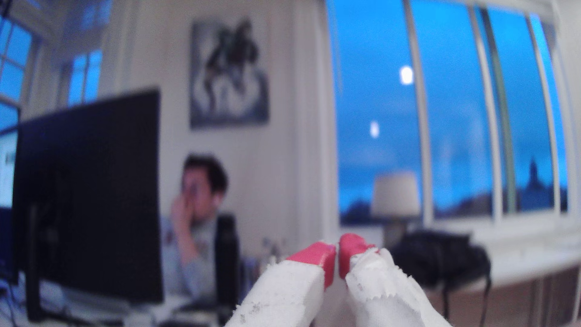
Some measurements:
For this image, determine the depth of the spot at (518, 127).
82.5 cm
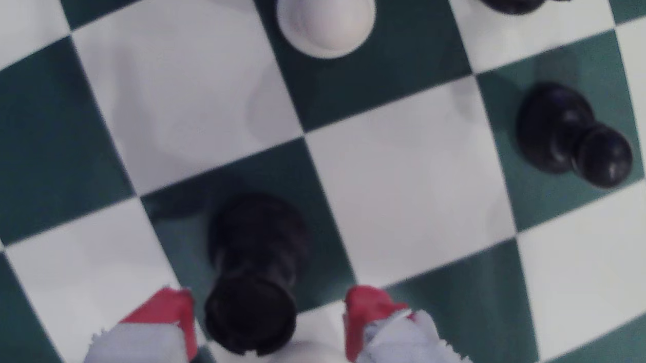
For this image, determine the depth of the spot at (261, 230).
11.7 cm
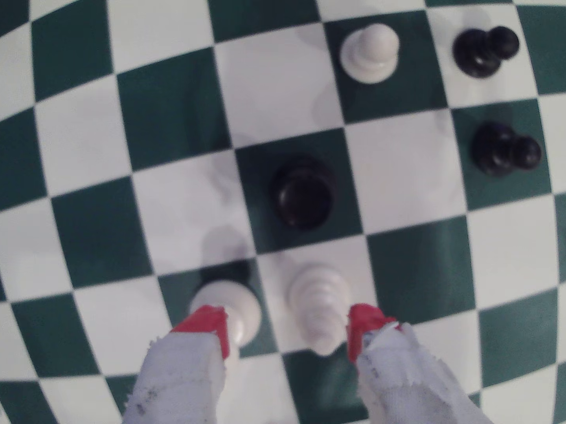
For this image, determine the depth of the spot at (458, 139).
15.5 cm
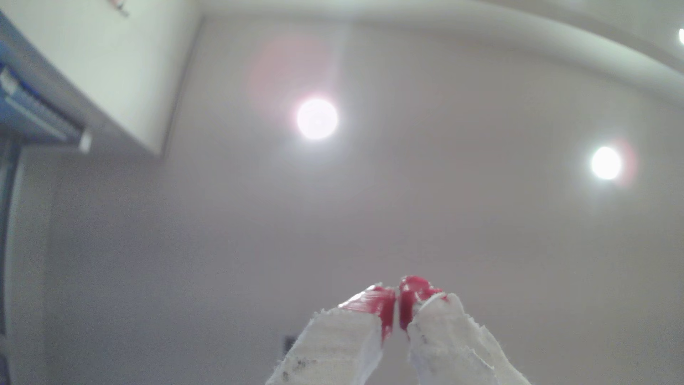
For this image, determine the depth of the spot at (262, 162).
77.6 cm
